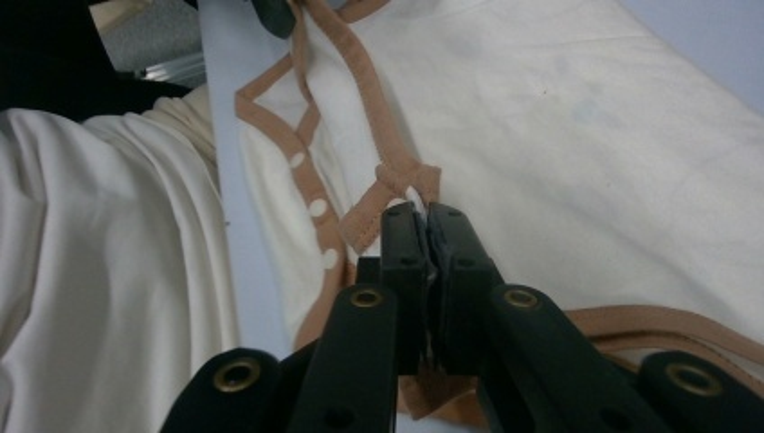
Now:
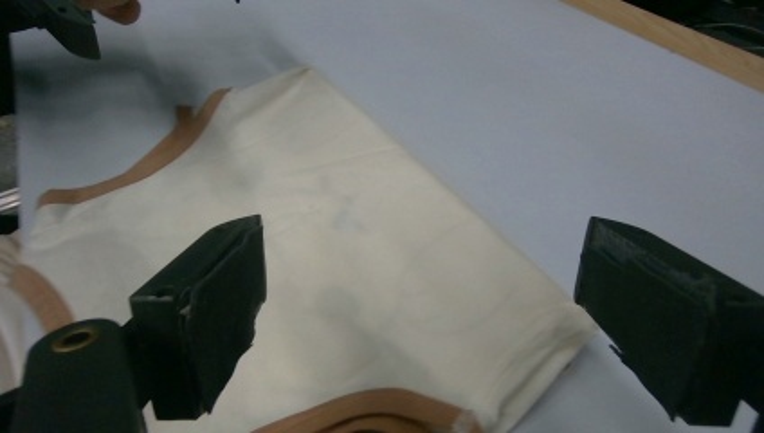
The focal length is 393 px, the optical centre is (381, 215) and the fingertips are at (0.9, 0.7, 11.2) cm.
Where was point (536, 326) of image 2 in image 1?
out of view
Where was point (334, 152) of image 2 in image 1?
[570, 27]
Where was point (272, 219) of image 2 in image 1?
[499, 98]
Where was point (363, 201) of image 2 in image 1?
[613, 91]
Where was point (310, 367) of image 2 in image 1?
[569, 265]
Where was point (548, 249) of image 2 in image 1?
out of view
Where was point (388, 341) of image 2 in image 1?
[666, 258]
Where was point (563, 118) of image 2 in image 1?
out of view
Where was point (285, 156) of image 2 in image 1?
[508, 25]
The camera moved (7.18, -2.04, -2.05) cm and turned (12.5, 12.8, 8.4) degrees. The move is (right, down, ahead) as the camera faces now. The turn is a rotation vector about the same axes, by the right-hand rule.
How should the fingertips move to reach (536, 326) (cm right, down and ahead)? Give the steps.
Match in image 1: out of view, so can't triangulate
Estimated depth ≈ 18.6 cm
Right of the camera = (x − centre x) × depth ÷ focal length = (536 − 381) × 18.6 ÷ 393 = 7.3 cm
Down from the camera = (y − centre y) × depth ÷ focal length = (326 − 215) × 18.6 ÷ 393 = 5.3 cm
Offset = (right, down, depth) − fingertips = (7.3, 5.3, 18.6) − (0.9, 0.7, 11.2) = (6.4, 4.6, 7.4) cm
Between the fingers? no
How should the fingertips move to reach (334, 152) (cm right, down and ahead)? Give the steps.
Match in image 1: (570, 27)
Lens distortion: small
Without the rotation = (570, 27) rotated by (-12.5, -12.8, -8.4) degrees = (442, 117)
Disparity in x = 442 − 334 = 108 px
Pixels from centre = 442 − 381 = 61 px
Depth = (focal length × move right − pixels from centre × move ahead) ÷ disparity = (393 × 7.18 − 61 × (-2.05)) ÷ 108 = (2821.74 − (-125.05)) ÷ 108 = 2946.79 ÷ 108 = 27.3 cm
Right of the camera = (x − centre x) × depth ÷ focal length = (334 − 381) × 27.3 ÷ 393 = -3.3 cm
Down from the camera = (y − centre y) × depth ÷ focal length = (152 − 215) × 27.3 ÷ 393 = -4.4 cm
Offset = (right, down, depth) − fingertips = (-3.3, -4.4, 27.3) − (0.9, 0.7, 11.2) = (-4.2, -5.1, 16.1) cm
Between the fingers? no
